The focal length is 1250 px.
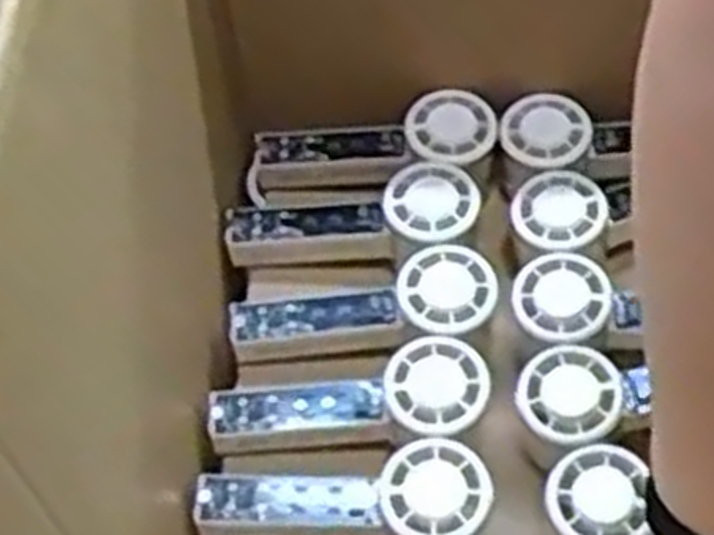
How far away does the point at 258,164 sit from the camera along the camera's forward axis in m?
0.809

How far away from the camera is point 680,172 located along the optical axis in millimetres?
373

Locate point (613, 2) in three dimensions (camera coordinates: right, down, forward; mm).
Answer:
(154, -158, 731)

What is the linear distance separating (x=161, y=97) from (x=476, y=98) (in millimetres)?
225

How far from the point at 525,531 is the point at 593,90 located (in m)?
0.274

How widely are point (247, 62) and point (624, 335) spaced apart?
274mm

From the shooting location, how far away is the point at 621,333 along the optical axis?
2.385ft

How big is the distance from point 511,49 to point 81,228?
1.014 feet

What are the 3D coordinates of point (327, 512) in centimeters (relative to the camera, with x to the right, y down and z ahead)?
(-1.4, 12.7, 68.0)

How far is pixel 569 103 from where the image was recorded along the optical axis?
0.789 m

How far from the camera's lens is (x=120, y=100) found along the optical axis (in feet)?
1.900

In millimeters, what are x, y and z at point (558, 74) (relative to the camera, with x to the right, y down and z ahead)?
(125, -120, 767)

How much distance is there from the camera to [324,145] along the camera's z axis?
0.803 meters

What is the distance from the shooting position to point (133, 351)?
0.641 metres

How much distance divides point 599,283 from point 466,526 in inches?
6.37

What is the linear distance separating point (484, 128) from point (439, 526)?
259 mm

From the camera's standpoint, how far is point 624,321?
2.358 feet

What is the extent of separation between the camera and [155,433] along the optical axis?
654mm
